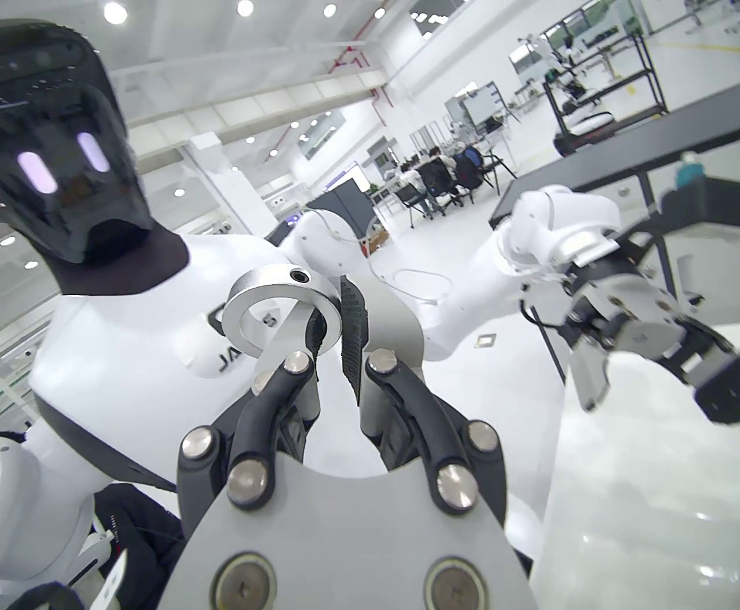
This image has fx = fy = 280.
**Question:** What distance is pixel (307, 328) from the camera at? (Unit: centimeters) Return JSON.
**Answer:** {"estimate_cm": 10.9}

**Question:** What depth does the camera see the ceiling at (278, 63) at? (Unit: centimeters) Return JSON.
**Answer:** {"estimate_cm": 469.7}

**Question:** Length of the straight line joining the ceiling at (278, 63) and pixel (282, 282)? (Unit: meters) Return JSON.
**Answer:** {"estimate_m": 6.268}

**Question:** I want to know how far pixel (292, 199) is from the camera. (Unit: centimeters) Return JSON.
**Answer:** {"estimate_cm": 602.2}

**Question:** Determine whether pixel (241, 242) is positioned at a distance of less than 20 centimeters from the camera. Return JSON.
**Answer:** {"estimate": false}

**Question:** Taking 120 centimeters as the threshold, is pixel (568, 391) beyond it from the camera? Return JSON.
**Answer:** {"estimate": false}

